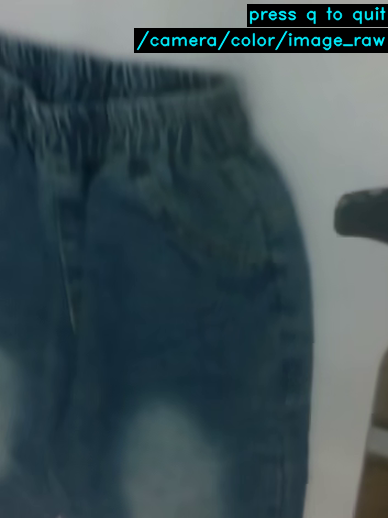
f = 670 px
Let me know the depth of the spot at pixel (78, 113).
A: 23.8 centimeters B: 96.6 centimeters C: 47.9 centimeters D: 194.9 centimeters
C: 47.9 centimeters

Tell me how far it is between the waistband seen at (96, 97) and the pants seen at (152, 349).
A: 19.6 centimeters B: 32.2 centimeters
A: 19.6 centimeters

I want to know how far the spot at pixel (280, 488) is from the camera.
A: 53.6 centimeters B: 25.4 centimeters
A: 53.6 centimeters

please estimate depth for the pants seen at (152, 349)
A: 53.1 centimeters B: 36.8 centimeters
A: 53.1 centimeters

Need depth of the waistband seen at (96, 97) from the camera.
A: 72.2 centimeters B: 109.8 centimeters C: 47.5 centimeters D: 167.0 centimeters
C: 47.5 centimeters

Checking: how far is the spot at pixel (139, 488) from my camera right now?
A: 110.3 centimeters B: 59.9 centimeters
B: 59.9 centimeters

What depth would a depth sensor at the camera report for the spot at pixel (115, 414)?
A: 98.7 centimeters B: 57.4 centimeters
B: 57.4 centimeters

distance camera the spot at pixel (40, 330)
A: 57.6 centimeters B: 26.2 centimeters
A: 57.6 centimeters

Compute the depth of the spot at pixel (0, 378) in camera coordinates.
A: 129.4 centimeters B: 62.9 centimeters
B: 62.9 centimeters

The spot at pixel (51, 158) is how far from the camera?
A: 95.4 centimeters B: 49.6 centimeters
B: 49.6 centimeters

